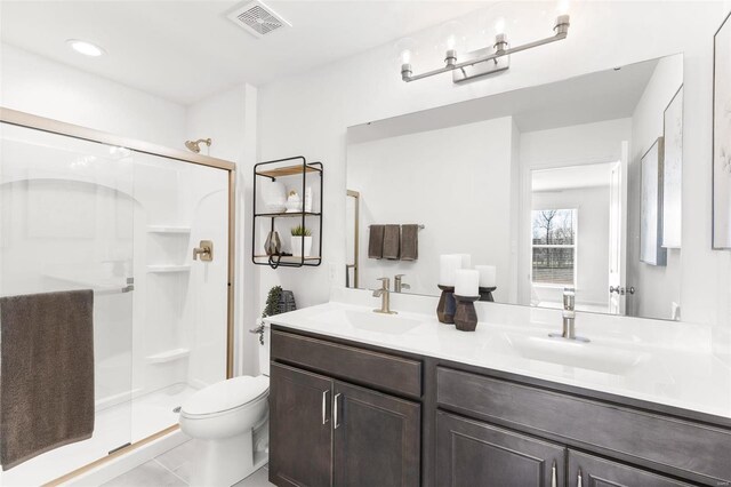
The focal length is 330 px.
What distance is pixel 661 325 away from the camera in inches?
48.7

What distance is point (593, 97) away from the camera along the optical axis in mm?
1398

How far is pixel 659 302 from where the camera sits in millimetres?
1265

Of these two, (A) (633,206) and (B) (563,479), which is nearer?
(B) (563,479)

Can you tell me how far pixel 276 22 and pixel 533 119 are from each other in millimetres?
1386

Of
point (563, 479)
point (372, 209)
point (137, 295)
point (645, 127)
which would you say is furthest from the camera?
point (137, 295)

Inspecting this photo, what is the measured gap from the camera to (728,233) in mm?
1046

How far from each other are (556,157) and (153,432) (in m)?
2.72

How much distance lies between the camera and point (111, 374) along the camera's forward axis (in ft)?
6.16

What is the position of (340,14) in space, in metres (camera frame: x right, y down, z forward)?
(-0.12, -1.15, 1.68)

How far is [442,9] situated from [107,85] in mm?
2402

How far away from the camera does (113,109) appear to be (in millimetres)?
2488

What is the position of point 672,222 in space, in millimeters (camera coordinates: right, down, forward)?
(1145, -79, 1249)

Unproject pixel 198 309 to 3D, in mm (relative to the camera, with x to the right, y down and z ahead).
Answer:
(-1343, 527, 2686)

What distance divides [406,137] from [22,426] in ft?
7.31

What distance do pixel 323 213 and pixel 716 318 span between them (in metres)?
1.84

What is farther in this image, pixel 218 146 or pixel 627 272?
pixel 218 146

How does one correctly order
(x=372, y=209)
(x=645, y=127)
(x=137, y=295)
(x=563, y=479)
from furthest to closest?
(x=137, y=295), (x=372, y=209), (x=645, y=127), (x=563, y=479)

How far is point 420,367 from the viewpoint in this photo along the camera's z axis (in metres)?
1.19

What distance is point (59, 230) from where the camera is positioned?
5.41ft

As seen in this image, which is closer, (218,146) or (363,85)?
(363,85)

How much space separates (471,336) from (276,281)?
1.48m

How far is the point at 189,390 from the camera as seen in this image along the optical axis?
8.79 feet
